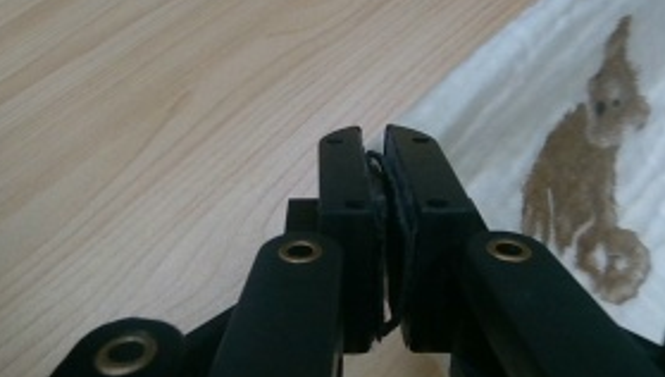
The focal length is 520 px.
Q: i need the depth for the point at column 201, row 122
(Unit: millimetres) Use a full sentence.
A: The depth of the point at column 201, row 122 is 212 mm.
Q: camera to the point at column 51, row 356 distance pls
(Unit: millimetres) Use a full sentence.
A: Relative to the camera, the point at column 51, row 356 sits at a depth of 175 mm.
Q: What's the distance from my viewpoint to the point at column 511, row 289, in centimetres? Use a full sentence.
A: The estimated depth of the point at column 511, row 289 from the camera is 6.7 cm.
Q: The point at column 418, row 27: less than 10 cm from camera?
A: no
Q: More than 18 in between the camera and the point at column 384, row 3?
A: no
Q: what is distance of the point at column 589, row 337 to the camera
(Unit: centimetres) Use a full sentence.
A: From the lens, the point at column 589, row 337 is about 5.9 cm away.
